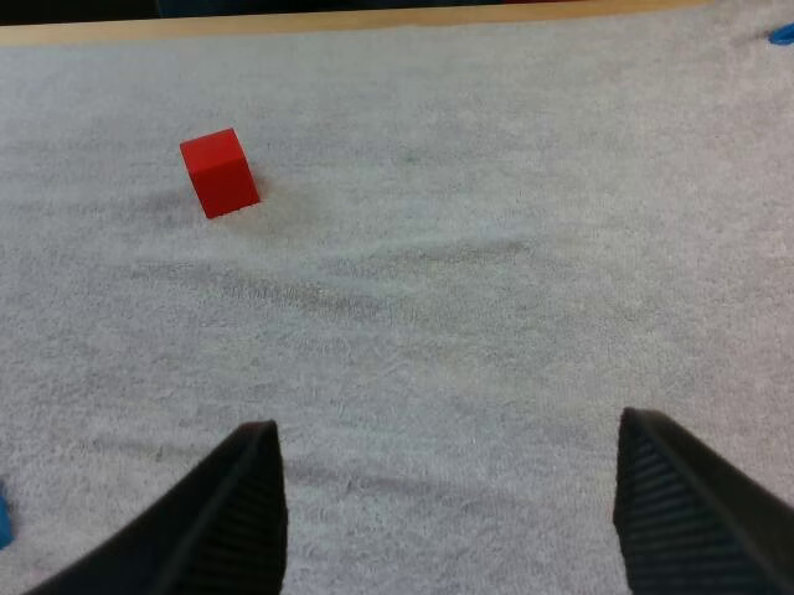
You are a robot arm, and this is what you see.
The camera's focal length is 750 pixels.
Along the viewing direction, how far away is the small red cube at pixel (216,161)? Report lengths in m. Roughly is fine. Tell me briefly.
The small red cube at pixel (216,161) has a depth from the camera of 0.51 metres.
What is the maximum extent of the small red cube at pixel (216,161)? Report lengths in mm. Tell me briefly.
The actual length of the small red cube at pixel (216,161) is close to 56 millimetres.
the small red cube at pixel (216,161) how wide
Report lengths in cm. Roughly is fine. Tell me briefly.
Measured across, the small red cube at pixel (216,161) comes to 4 centimetres.
